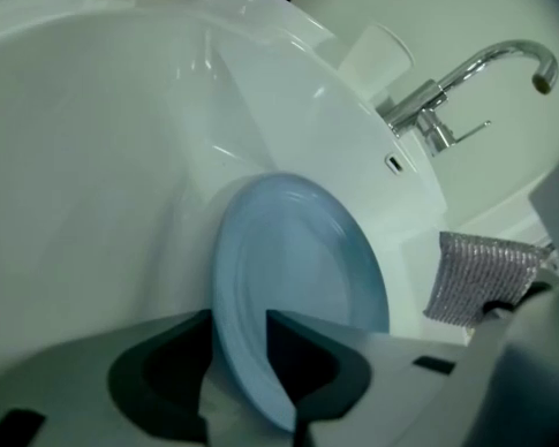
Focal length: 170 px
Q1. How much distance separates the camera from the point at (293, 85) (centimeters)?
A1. 14.3 centimeters

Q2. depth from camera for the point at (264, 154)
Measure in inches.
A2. 7.6 inches

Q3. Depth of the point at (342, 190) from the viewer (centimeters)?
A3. 26.1 centimeters

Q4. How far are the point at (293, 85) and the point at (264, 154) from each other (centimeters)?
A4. 7.8 centimeters

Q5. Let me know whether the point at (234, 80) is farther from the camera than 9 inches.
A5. no

